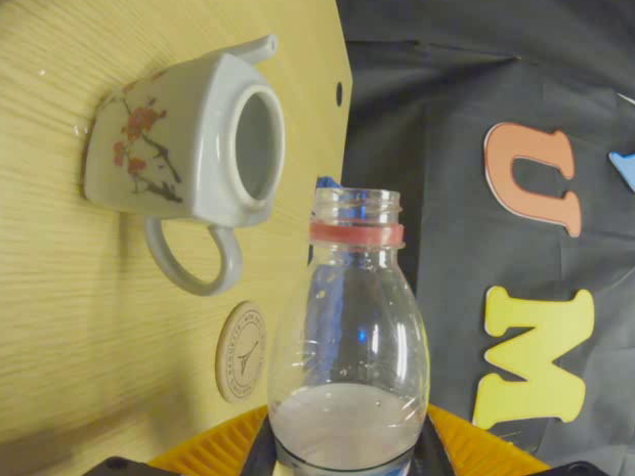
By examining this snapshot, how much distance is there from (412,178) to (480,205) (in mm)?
176

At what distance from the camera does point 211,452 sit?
0.087 meters

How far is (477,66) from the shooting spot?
79.2 centimetres

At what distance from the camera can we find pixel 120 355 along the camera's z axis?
0.388ft

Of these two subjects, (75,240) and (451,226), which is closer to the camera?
(75,240)

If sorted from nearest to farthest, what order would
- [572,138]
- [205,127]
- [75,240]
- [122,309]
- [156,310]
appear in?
1. [205,127]
2. [75,240]
3. [122,309]
4. [156,310]
5. [572,138]

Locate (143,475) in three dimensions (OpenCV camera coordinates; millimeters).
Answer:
(-53, 74, 60)

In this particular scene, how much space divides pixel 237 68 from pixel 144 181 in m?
0.045

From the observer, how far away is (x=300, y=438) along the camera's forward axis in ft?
0.311

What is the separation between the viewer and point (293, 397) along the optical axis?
98 millimetres

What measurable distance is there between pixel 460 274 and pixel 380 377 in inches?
24.75

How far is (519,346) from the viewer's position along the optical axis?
58.9 cm

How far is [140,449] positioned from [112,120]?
0.163 meters

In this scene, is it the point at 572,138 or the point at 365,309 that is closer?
the point at 365,309

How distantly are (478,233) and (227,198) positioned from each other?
0.704m

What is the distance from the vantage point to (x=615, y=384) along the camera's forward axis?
51.0 centimetres

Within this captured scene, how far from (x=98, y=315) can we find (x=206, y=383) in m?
0.109

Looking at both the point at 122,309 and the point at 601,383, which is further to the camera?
the point at 601,383

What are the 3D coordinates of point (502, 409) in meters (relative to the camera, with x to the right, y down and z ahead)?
(0.391, 0.417, 0.540)

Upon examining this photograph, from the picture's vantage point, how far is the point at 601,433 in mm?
459

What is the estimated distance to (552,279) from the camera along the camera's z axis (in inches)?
24.91

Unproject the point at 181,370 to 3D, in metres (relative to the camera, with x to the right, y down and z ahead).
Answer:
(-0.080, 0.083, 0.165)

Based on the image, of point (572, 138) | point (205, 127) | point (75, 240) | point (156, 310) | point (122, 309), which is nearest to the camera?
point (205, 127)
